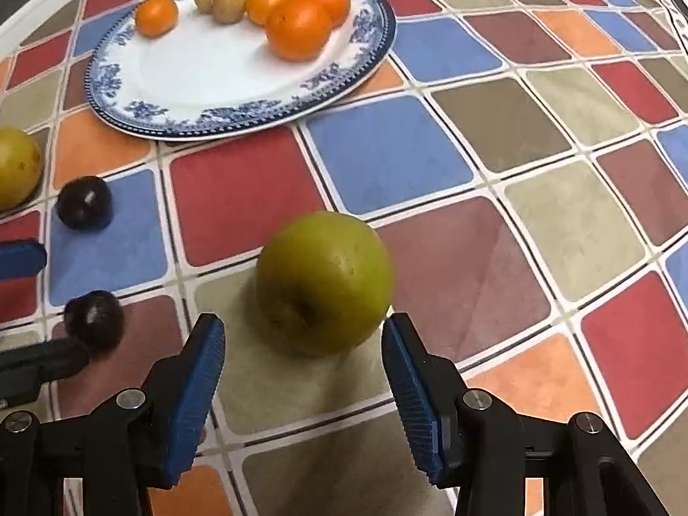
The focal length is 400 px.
Planning a pinch grasp on the green pear near (325, 282): how wide is it in cm? Tell me briefly. For the green pear near (325, 282), the width is 5.0 cm.
Measure the straight-line distance from the yellow pear near (4, 166) to the green pear near (325, 282). Give it in cm. Use a full sentence. The direct distance between the yellow pear near (4, 166) and the green pear near (325, 282) works out to 18.5 cm.
Report the depth value at the blue-and-white plate near (168, 107). Give it in cm. Use a full sentence. The camera sees the blue-and-white plate near (168, 107) at a depth of 21.9 cm.
So how far away from us is the yellow pear near (4, 166) in this picture in cm? Use a full sentence. Relative to the camera, the yellow pear near (4, 166) sits at a depth of 17.4 cm.
